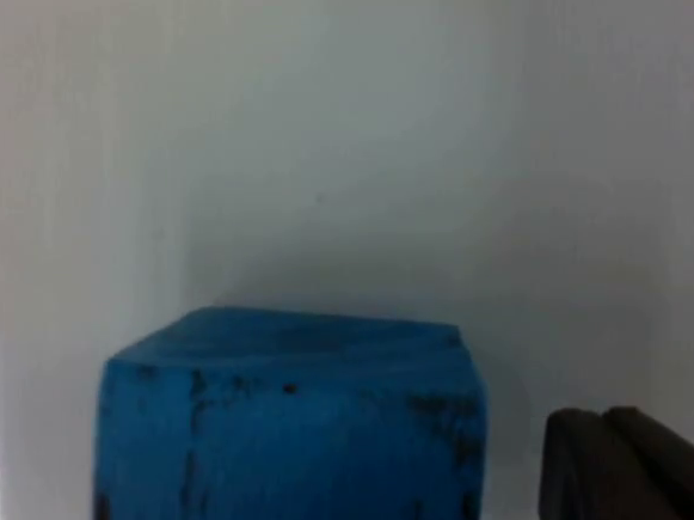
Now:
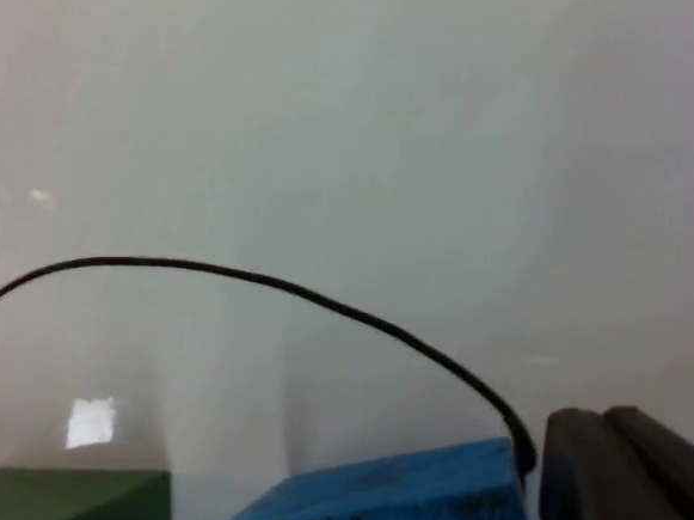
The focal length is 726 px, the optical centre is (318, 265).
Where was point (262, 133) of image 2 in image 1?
out of view
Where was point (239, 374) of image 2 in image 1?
out of view
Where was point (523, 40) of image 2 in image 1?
out of view
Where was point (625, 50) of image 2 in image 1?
out of view
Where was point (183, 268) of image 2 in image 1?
out of view
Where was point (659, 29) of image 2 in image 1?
out of view
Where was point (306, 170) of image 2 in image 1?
out of view
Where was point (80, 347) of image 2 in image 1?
out of view
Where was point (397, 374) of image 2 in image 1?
out of view
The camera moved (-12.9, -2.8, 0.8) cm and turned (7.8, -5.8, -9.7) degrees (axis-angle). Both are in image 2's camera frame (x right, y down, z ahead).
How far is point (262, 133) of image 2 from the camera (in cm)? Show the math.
Match in image 1: out of view, so can't triangulate
Estimated depth ≈ 17.8 cm
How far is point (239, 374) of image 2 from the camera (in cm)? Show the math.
Match in image 1: out of view, so can't triangulate
Estimated depth ≈ 17.4 cm
